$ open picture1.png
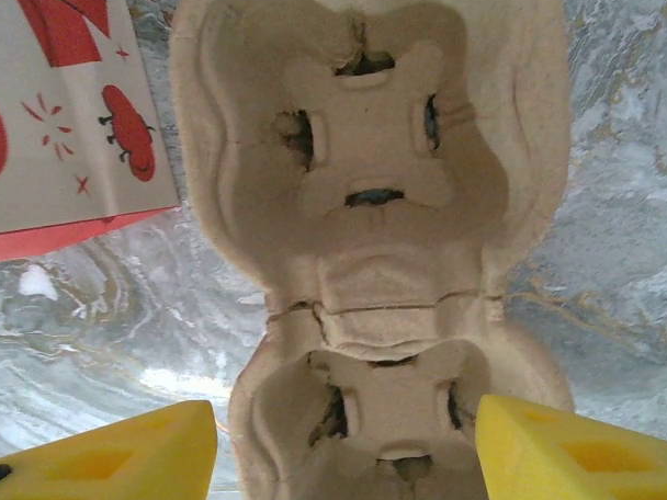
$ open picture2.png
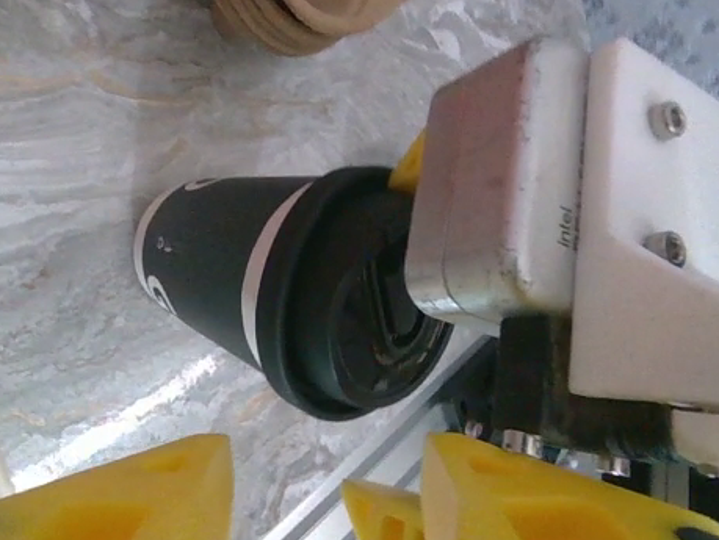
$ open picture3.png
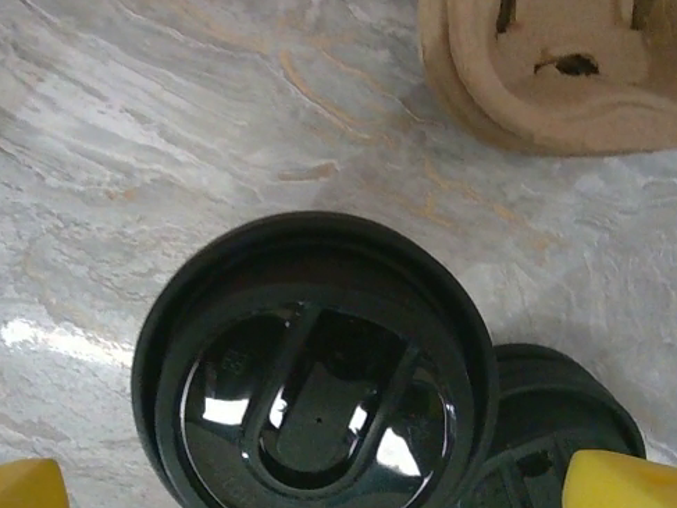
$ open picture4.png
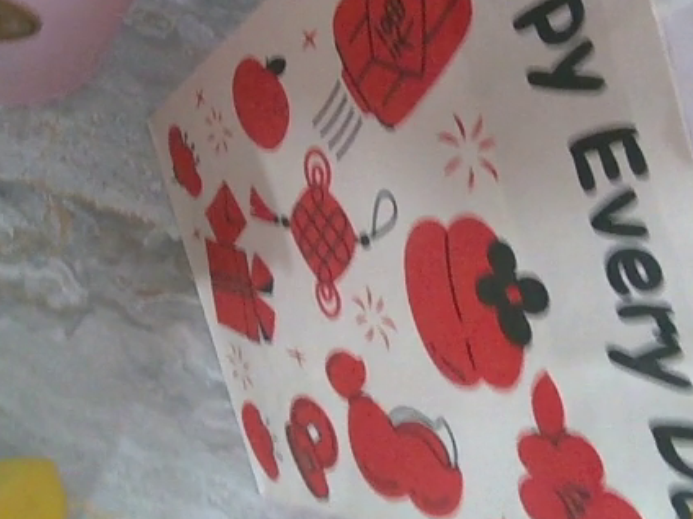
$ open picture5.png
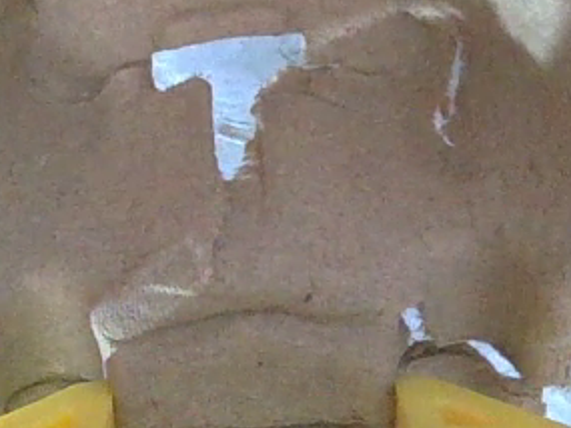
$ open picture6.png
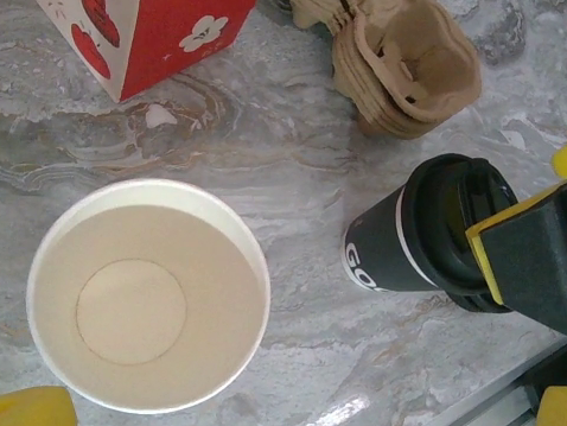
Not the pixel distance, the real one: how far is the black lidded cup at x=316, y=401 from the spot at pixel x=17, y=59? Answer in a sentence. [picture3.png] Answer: Between the black lidded cup at x=316, y=401 and the spot at pixel x=17, y=59, the distance is 200 mm.
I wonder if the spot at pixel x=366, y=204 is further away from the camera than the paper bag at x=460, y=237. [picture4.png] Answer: yes
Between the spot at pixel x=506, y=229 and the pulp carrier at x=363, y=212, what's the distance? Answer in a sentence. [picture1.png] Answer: The distance of the spot at pixel x=506, y=229 from the pulp carrier at x=363, y=212 is about 52 mm.
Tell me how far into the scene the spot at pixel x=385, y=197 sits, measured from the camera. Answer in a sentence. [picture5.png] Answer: Relative to the camera, the spot at pixel x=385, y=197 sits at a depth of 101 mm.
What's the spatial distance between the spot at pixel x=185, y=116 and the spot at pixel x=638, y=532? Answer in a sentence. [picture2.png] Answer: The vector from the spot at pixel x=185, y=116 to the spot at pixel x=638, y=532 has a length of 267 mm.
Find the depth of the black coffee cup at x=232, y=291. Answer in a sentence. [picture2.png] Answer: The range from the camera to the black coffee cup at x=232, y=291 is 201 mm.
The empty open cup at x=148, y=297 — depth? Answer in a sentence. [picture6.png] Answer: The camera sees the empty open cup at x=148, y=297 at a depth of 276 mm.
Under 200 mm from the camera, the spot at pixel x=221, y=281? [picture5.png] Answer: yes
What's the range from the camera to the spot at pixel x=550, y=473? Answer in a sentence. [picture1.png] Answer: The z-distance from the camera to the spot at pixel x=550, y=473 is 62 mm.
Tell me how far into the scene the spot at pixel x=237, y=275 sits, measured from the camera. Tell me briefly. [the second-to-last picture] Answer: The depth of the spot at pixel x=237, y=275 is 94 mm.
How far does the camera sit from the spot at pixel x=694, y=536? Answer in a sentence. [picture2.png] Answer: Relative to the camera, the spot at pixel x=694, y=536 sits at a depth of 65 mm.
